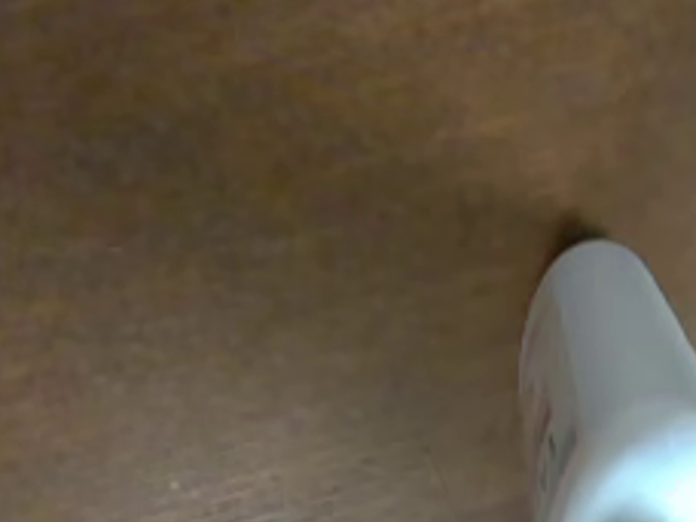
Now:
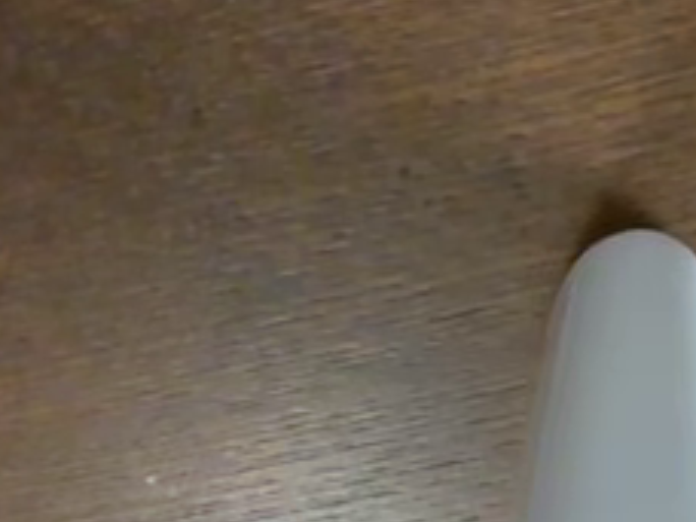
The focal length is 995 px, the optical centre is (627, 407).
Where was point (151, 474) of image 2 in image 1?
[174, 480]
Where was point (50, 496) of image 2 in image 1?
[86, 509]
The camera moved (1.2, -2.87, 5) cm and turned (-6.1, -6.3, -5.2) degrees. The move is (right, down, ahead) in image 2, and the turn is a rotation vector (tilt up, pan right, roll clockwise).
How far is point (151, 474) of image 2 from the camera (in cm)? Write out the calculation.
Same point in image 1: (174, 480)
Lens distortion: small
Corrected for the turn = (174, 480) rotated by (6.1, 6.3, 5.2) degrees = (300, 338)
Disparity in x = 300 - 151 = 149 px
Pixels from centre = 300 - 627 = -327 px
Depth = (focal length * move right - pixels from centre * move ahead) / disparity = (995 * 1.2 - (-327) * 5) / 149 = (1194 - (-1635)) / 149 = 2829 / 149 = 19.0 cm
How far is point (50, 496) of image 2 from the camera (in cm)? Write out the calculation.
Same point in image 1: (86, 509)
Lens distortion: small
Corrected for the turn = (86, 509) rotated by (6.1, 6.3, 5.2) degrees = (220, 358)
Disparity in x = 220 - 50 = 170 px
Pixels from centre = 220 - 627 = -407 px
Depth = (focal length * move right - pixels from centre * move ahead) / disparity = (995 * 1.2 - (-407) * 5) / 170 = (1194 - (-2035)) / 170 = 3229 / 170 = 19.0 cm
